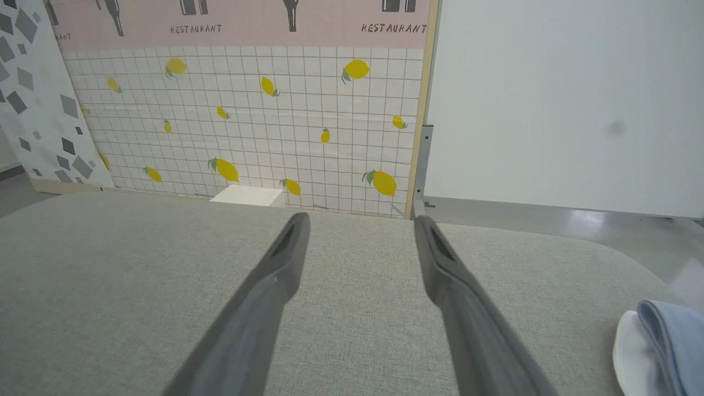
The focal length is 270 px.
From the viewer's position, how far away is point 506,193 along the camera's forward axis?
1.054 meters

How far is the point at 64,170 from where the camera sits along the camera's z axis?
1191mm

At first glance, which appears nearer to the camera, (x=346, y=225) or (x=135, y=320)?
(x=135, y=320)

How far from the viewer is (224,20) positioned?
2.582 feet

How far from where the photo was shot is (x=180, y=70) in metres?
0.876

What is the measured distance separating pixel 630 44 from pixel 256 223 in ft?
3.788

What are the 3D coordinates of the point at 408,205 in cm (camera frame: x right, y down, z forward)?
(19.6, 3.2, 95.7)

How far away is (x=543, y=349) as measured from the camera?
0.238m

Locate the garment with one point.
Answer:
[668,341]

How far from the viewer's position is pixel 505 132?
37.46 inches

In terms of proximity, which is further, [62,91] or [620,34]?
[62,91]

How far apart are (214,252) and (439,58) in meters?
0.883

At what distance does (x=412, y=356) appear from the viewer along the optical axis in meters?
0.230

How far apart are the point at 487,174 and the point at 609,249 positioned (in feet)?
2.212

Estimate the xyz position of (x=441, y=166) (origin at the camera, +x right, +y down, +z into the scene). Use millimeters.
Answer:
(344, -116, 1053)

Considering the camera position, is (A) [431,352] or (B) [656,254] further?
(B) [656,254]

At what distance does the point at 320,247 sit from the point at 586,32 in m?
1.019

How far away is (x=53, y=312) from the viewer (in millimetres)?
259
